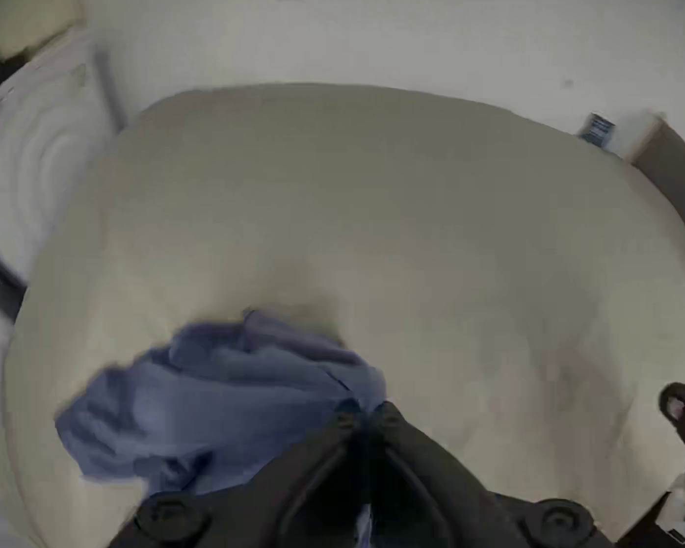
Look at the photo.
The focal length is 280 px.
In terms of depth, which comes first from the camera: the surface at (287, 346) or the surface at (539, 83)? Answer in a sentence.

Pretty sure it's the surface at (287, 346).

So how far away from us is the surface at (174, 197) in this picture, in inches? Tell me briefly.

16.1 inches.

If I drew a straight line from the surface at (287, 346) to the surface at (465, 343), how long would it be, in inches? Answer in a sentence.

It comes to 8.0 inches.

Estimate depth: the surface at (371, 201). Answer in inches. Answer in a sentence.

That's 16.3 inches.

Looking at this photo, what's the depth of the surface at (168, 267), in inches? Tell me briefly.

13.1 inches.

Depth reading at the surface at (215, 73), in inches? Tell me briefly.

Around 27.6 inches.

